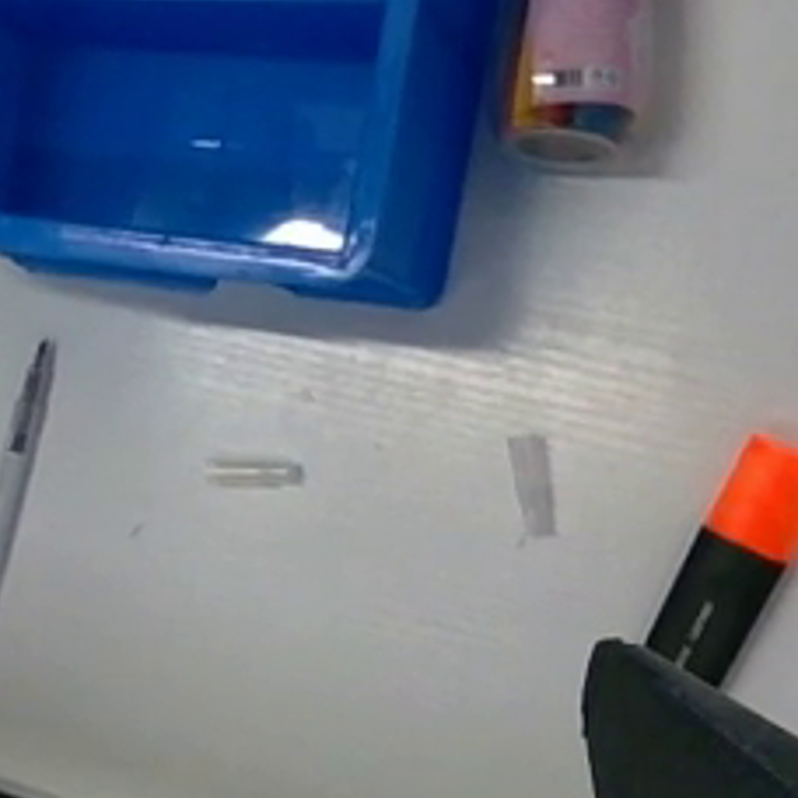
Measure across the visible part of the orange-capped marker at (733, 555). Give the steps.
Real span ~ 2.7 cm
Endpoints: (698, 537), (778, 579)
Span in pixels = sqrt((778 - 698)**2 + (579 - 537)**2) = 90 px
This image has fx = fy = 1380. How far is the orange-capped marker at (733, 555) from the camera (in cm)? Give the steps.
Distance = focal length * real span / span in pixels = 1380 * 2.7 / 90 = 41.4 cm
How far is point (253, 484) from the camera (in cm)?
49.9
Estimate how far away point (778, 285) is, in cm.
42.4
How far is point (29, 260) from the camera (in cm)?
49.4
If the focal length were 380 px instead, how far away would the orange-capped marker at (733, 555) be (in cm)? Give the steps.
Distance = focal length * real span / span in pixels = 380 * 2.7 / 90 = 11.4 cm
